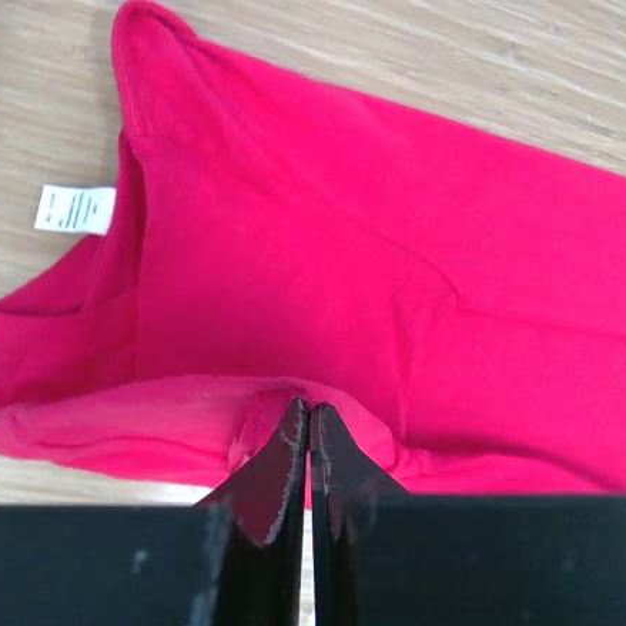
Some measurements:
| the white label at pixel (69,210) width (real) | 2.4 cm. |
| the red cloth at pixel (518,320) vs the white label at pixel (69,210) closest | The white label. |
